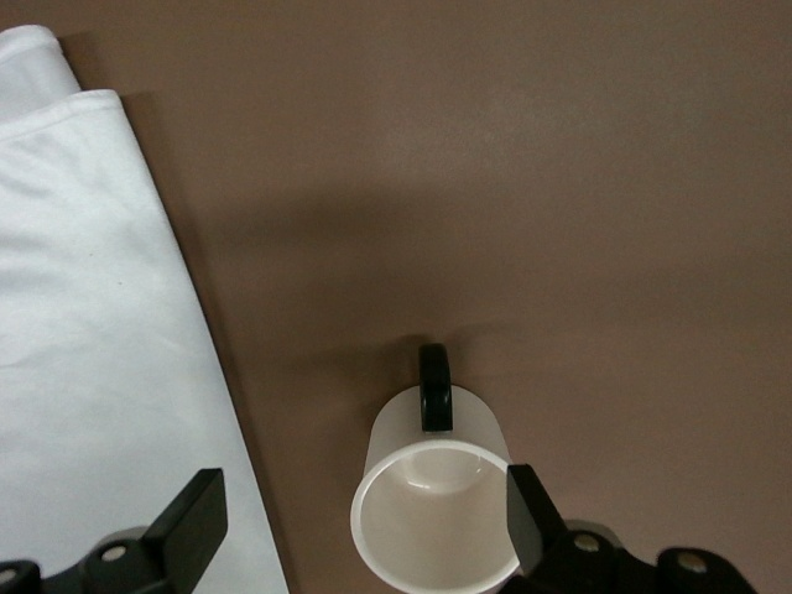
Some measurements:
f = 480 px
If someone looks at a mirrored copy of this photo, which side, left or right, should they search for the cloth near [116, 408]?
right
If you guide a person sharing the camera's view toward the cloth near [116, 408] by clock directions, with 12 straight ahead, is it closer to 9 o'clock or 3 o'clock?
9 o'clock
